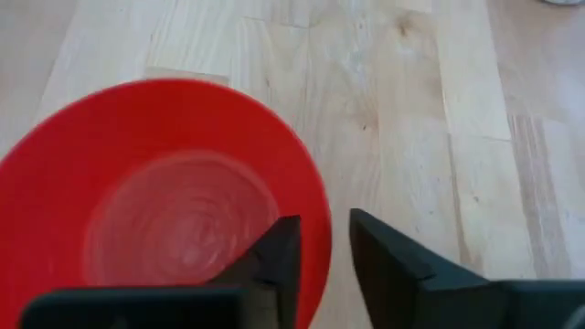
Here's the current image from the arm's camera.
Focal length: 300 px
[request] Current distance from fingertips to the red mini bowl near 156,219, in centimeters?
[reply] 7.1 centimeters
